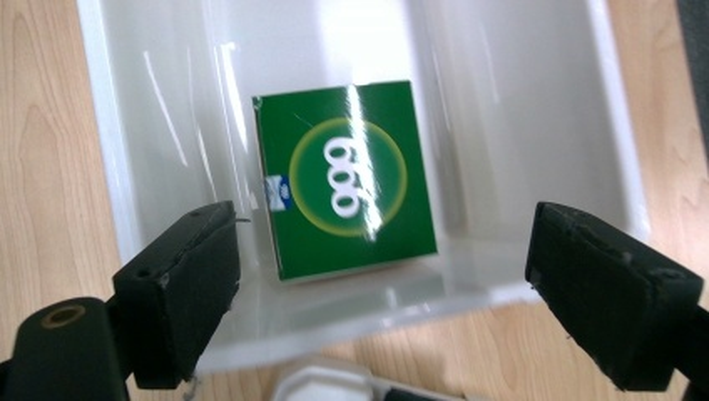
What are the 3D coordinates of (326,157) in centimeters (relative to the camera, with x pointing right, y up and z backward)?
(-1.2, 2.0, -17.0)

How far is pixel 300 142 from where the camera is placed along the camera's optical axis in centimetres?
16.9

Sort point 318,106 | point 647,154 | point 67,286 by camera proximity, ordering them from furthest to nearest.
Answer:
point 647,154 → point 67,286 → point 318,106

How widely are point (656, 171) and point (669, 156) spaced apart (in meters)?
0.02

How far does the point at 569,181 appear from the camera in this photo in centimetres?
26.7

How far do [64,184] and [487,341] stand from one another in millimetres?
300

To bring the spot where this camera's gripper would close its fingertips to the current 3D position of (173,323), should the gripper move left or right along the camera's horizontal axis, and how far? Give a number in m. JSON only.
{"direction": "left", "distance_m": 0.042}

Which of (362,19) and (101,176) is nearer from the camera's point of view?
(101,176)

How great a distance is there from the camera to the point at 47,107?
0.756 ft

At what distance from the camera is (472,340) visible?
25.3 cm

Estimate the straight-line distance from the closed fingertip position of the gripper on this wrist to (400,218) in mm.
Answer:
62

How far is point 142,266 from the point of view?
2.57 inches

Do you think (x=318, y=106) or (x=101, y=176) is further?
(x=101, y=176)

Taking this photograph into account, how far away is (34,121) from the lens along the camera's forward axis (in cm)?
22.9

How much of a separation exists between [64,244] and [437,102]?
262 millimetres

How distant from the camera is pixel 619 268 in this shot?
0.07 metres

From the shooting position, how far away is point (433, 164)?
0.26 metres

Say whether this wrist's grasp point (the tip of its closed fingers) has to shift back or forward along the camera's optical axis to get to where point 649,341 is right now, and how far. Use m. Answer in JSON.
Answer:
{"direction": "back", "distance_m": 0.050}

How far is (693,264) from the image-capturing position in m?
0.28

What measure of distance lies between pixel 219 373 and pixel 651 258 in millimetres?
241

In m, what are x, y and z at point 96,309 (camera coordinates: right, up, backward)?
(-0.043, -0.019, -0.061)

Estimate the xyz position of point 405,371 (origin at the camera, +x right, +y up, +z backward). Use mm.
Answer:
(35, -117, -247)

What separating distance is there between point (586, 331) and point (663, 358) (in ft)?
0.04

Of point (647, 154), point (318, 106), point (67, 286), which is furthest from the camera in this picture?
point (647, 154)

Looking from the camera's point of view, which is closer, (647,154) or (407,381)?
(407,381)

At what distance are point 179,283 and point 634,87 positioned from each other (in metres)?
0.34

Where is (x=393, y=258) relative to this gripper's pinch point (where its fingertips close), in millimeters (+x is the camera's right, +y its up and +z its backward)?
(10, -21, -60)
